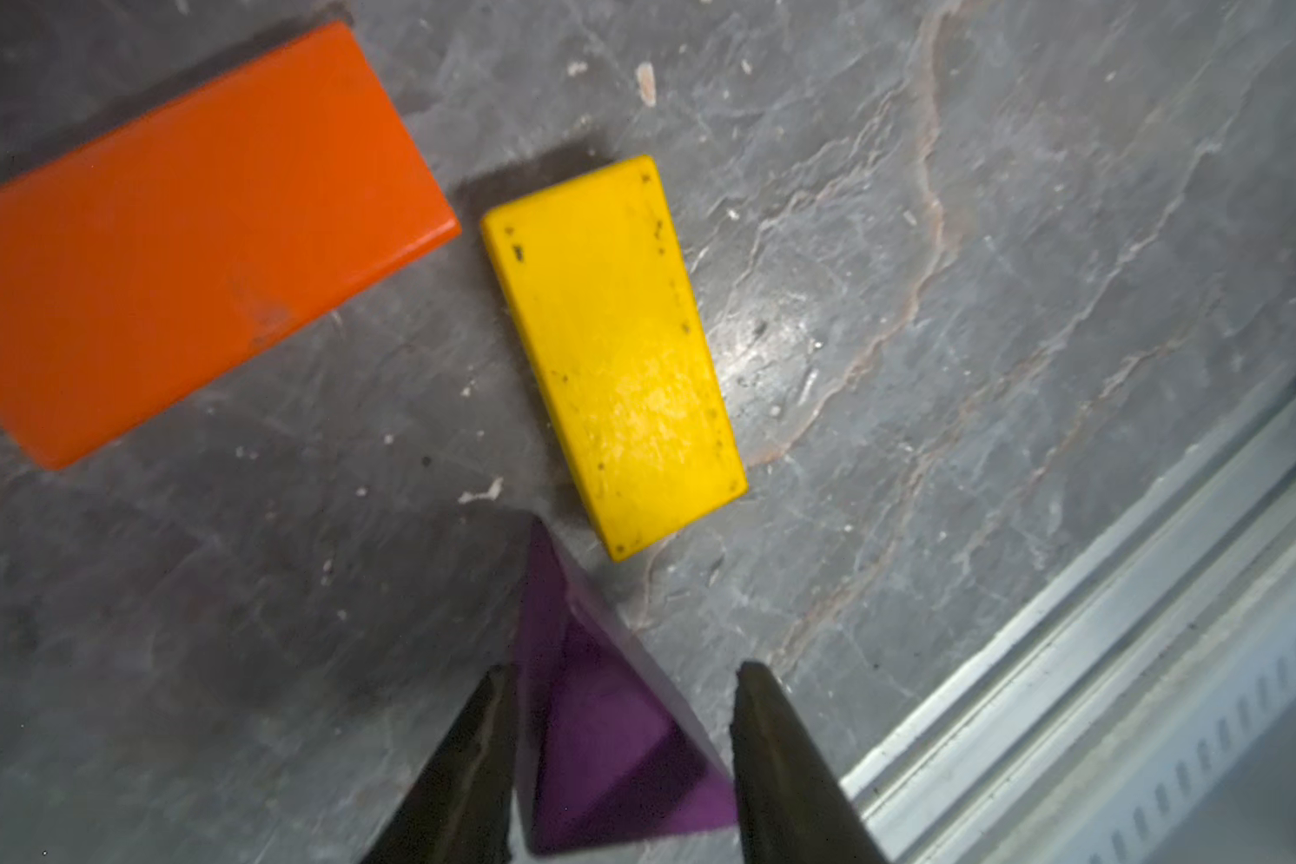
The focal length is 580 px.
Query: Could you tell me the width of the yellow bar at [612, 352], in inches? No need to be exact. Say it as you would aloud.
Result: one inch
Query: At what distance from the camera does the yellow bar at [612, 352] appear, in inches? No need to be exact. Say it as you would aloud.
Result: four inches
Query: Need the yellow bar at [612, 352]'s length. In inches, please. No need to be exact. Say it as you would aloud.
Result: two inches
Query: From this vantage point, how far off is the orange bar at [159, 242], in inches? No need to be exact. Say it as you would aloud.
Result: three inches
